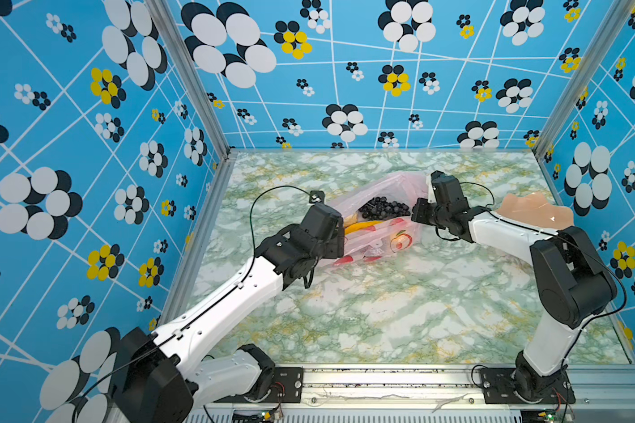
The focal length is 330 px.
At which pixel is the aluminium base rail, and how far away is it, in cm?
(452, 399), 73.5 cm
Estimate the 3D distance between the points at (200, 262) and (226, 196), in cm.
23.1
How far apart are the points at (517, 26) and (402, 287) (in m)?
0.787
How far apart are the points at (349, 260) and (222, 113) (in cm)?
67.3
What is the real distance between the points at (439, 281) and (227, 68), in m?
0.888
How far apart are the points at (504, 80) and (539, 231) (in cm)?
64.9
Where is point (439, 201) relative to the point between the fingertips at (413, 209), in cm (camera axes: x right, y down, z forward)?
3.2, -3.5, -18.6
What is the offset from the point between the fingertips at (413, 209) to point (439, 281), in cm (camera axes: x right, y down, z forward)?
6.2, 19.5, -6.1
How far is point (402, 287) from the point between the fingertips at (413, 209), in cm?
22.4
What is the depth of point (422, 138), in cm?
122.7
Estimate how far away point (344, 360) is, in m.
0.790
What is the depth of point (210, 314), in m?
0.452
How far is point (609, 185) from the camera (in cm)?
91.5
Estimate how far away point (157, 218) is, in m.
0.881
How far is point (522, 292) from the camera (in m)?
0.893
